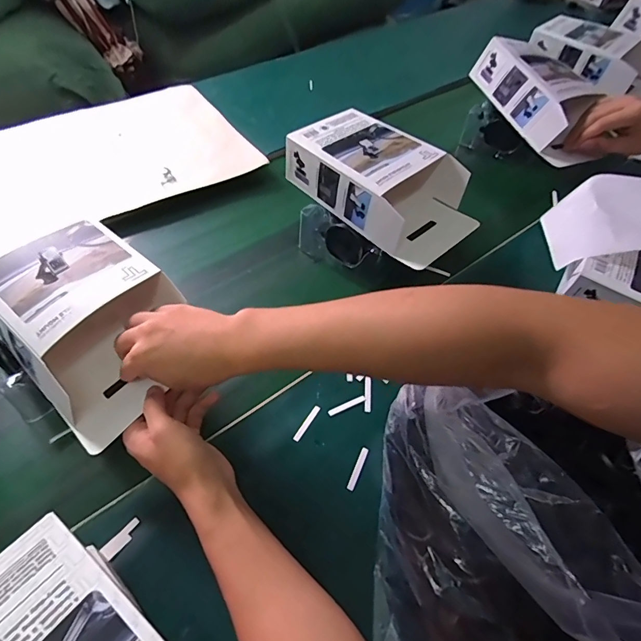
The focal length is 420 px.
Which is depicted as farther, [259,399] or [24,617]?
[259,399]

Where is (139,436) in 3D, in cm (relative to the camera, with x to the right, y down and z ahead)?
(-16.0, 10.2, 36.4)

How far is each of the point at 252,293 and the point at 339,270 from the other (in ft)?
0.422

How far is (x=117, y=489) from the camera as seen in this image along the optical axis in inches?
15.97

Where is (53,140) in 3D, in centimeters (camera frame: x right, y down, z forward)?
(-49.6, -33.4, 74.8)

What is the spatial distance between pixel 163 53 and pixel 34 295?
4.699 feet

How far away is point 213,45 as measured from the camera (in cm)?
145.7

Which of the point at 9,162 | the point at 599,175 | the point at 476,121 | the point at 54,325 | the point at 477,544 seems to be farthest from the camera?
the point at 476,121

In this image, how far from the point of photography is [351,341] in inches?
12.96

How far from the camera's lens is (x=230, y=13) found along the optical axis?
1.533m

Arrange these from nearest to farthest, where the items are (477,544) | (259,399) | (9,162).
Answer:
(477,544), (259,399), (9,162)

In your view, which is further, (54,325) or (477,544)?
(54,325)

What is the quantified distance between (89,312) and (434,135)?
74.2 centimetres

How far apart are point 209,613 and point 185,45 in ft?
5.473

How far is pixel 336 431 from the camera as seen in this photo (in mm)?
452

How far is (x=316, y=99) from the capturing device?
0.930m

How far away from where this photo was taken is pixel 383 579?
1.213 ft

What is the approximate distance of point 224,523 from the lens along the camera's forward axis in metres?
0.338

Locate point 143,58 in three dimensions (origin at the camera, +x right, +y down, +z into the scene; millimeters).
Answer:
(-619, -916, 1417)

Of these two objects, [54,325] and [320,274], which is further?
[320,274]

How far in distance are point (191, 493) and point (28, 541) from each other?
121mm

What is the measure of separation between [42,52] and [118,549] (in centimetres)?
145.4

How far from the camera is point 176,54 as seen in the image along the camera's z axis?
1447 mm
